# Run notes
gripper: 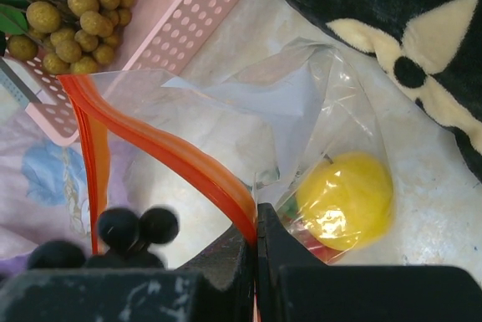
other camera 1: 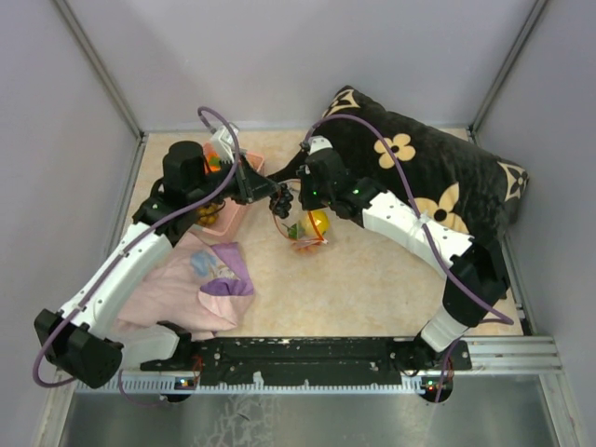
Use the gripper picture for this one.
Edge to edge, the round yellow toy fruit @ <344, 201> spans 3.1 in.
